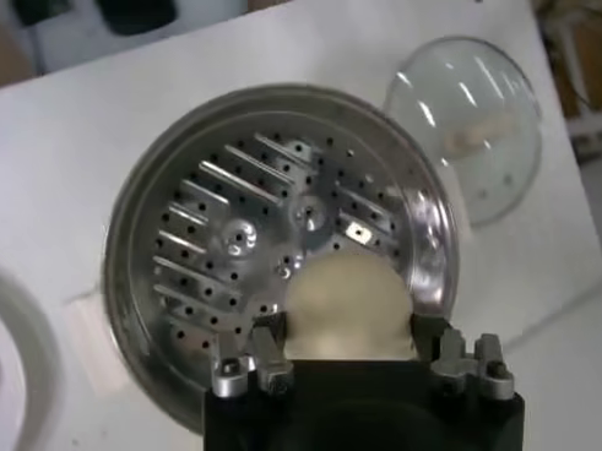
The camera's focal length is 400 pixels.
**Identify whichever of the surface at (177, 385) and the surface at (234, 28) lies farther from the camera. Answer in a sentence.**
Of the surface at (177, 385) and the surface at (234, 28), the one sitting further away is the surface at (234, 28).

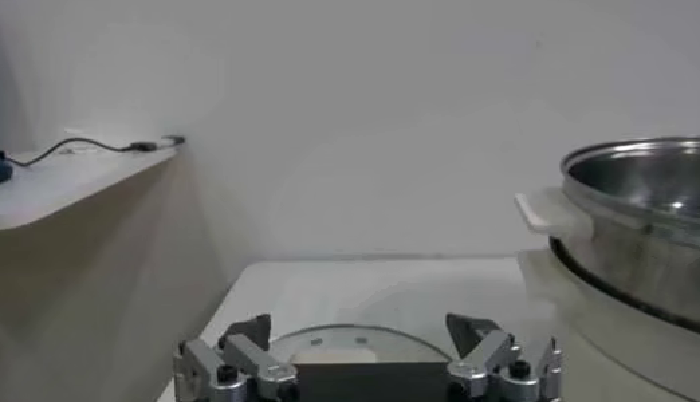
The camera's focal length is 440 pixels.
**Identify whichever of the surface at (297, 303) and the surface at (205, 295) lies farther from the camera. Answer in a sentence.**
Of the surface at (297, 303) and the surface at (205, 295), the one sitting further away is the surface at (205, 295).

